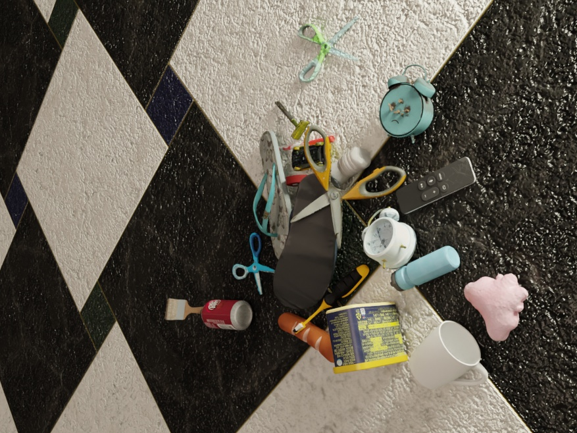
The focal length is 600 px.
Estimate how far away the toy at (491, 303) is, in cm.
91.0
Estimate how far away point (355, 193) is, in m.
1.06
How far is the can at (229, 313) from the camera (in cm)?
132.1
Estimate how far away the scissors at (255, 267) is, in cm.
130.0
